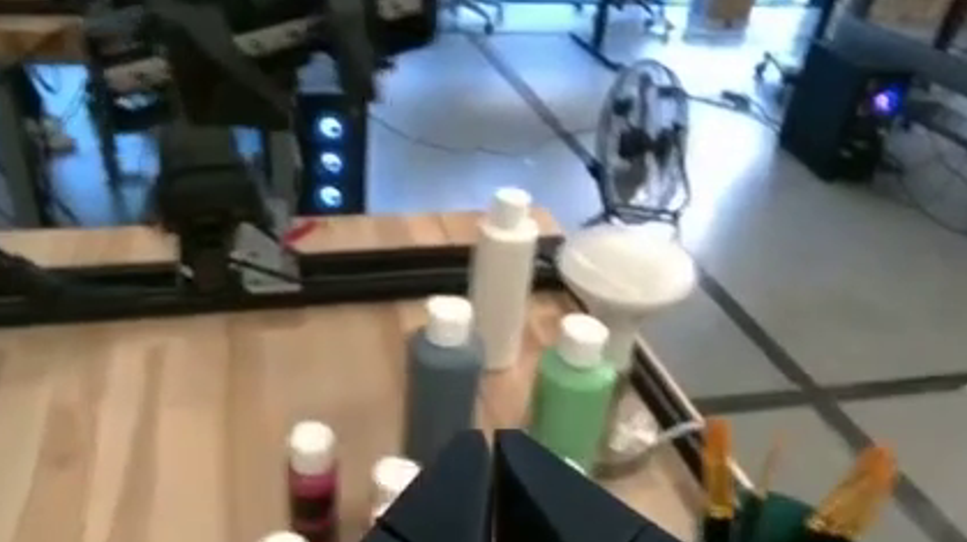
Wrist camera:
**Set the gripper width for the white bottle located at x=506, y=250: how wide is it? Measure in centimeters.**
4.8 centimeters

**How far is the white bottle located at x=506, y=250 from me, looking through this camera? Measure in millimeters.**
602 millimeters

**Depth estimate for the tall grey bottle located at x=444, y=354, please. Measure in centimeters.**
46.4 centimeters

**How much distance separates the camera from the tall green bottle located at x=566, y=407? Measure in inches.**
18.1 inches

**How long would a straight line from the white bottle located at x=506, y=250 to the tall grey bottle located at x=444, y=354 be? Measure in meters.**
0.168 meters

